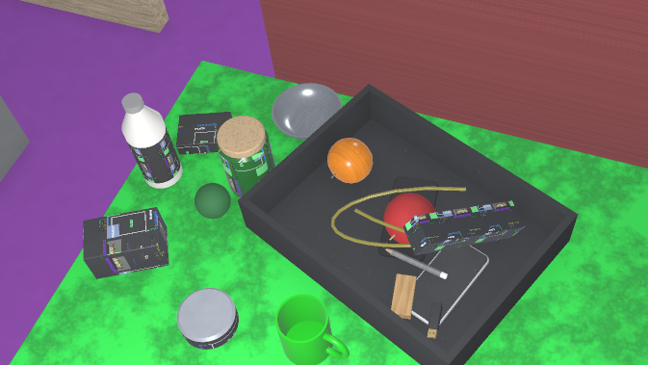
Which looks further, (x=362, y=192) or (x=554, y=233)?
(x=362, y=192)

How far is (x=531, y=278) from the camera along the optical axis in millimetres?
1126

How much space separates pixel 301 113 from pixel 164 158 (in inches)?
10.10

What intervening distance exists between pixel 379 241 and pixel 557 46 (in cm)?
54.8

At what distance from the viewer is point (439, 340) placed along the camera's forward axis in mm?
1112

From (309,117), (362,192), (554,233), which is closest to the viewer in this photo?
(554,233)

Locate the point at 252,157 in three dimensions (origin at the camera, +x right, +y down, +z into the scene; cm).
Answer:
(-10.7, -3.8, 119.6)

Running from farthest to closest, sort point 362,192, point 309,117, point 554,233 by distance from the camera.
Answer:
point 309,117 → point 362,192 → point 554,233

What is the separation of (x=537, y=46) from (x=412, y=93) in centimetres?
32.8

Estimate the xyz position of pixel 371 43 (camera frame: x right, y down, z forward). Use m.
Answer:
(0.098, -0.289, 1.650)

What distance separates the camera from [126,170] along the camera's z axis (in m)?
2.511

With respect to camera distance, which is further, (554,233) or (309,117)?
(309,117)

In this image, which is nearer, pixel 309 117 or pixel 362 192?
pixel 362 192

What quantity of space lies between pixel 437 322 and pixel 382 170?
0.949 feet

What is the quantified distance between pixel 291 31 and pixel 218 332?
2.653 ft

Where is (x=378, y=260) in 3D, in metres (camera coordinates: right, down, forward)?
(0.083, 0.118, 1.195)

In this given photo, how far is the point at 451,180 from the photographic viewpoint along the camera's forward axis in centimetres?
126.7

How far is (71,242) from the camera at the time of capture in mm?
2374

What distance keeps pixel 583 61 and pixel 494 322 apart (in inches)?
24.27

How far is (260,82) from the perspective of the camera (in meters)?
1.430

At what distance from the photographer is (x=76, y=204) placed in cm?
245.2

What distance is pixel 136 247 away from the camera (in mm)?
1177

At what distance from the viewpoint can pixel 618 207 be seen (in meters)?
1.214
